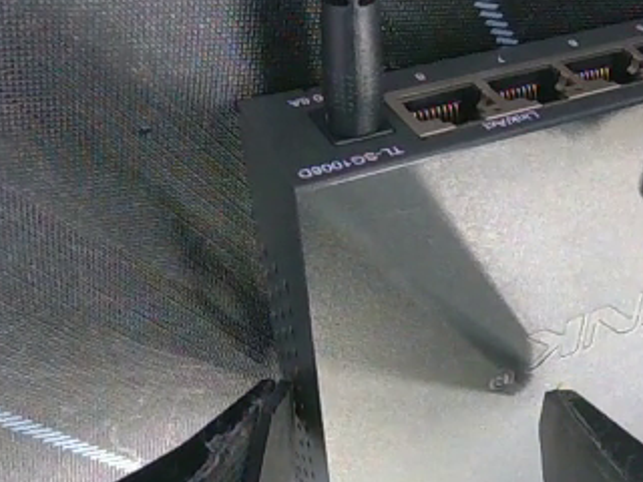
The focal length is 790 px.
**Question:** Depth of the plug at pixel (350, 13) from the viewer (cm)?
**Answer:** 10.0 cm, roughly.

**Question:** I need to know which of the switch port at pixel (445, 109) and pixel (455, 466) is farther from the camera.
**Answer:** The farther one is pixel (455, 466).

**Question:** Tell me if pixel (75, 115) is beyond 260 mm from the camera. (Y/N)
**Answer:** N

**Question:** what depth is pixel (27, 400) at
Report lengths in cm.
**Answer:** It's about 13.7 cm away.

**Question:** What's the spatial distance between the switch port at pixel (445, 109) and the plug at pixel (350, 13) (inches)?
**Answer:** Roughly 1.0 in in a straight line.

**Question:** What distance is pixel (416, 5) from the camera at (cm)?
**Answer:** 12.1 cm.

